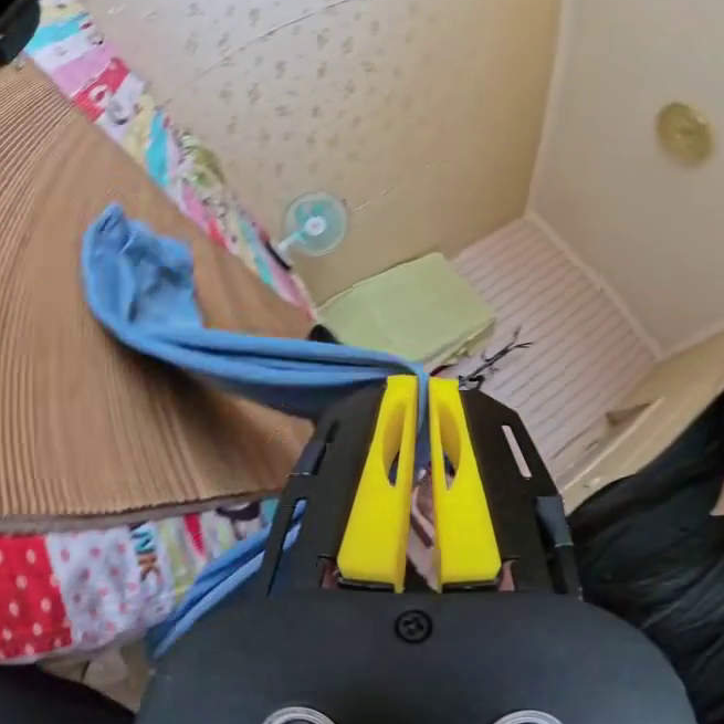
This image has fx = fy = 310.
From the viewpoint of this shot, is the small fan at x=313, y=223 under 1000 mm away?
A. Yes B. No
B

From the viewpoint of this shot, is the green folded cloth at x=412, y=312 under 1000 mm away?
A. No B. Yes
A

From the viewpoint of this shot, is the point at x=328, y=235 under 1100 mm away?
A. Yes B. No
B

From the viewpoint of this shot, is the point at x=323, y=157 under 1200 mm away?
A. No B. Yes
A

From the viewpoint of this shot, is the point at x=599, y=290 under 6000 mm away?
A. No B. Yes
B

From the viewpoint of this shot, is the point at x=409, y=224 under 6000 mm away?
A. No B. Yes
B

